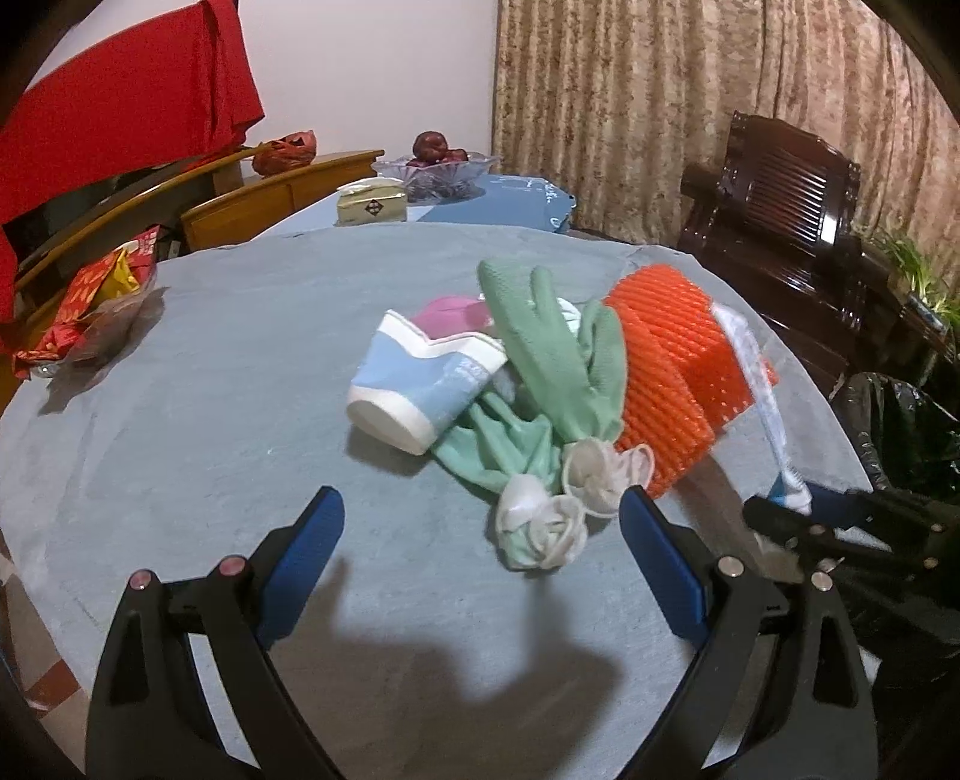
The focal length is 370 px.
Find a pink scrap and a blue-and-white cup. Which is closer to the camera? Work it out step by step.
Pink scrap: pixel (450, 315), depth ≈ 24.7 cm
Blue-and-white cup: pixel (420, 384), depth ≈ 18.1 cm
Depths: 18.1 < 24.7
Closer: blue-and-white cup
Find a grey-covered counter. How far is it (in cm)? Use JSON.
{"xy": [210, 372], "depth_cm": 27.3}
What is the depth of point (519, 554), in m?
0.16
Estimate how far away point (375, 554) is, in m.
0.17
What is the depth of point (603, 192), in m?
1.91
